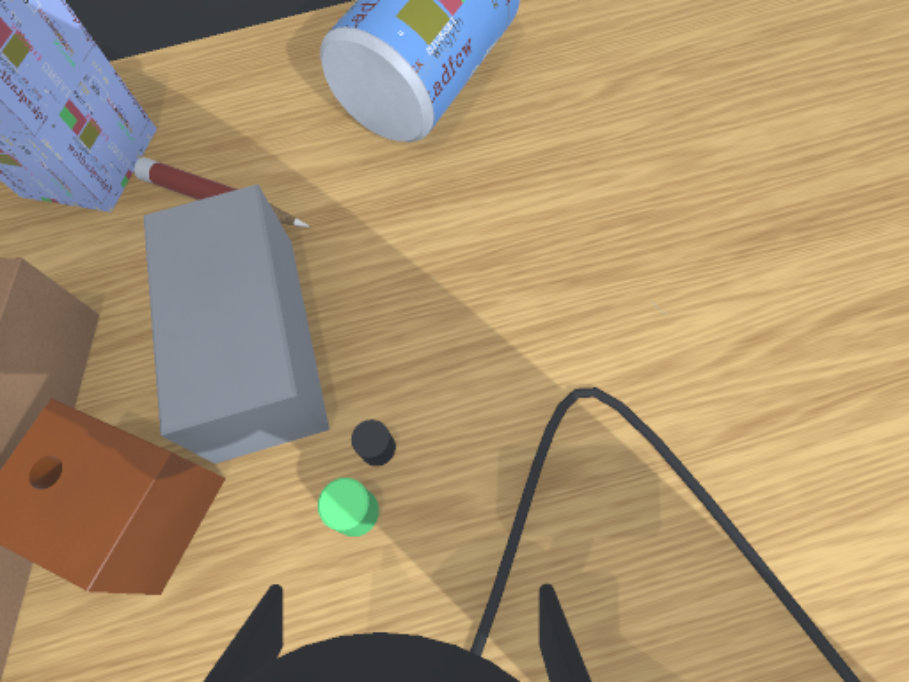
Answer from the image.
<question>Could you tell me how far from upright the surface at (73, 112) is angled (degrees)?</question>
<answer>0°</answer>
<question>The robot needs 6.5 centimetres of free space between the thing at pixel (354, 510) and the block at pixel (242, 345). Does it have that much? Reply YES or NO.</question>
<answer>NO</answer>
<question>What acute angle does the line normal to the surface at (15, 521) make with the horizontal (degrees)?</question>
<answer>90°</answer>
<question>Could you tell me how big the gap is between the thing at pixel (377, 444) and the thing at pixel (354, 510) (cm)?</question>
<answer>1.1 centimetres</answer>
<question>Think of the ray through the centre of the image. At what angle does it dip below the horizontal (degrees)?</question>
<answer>65°</answer>
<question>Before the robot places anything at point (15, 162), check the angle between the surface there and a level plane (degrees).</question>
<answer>90°</answer>
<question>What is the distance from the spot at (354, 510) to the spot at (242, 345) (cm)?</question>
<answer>8.5 centimetres</answer>
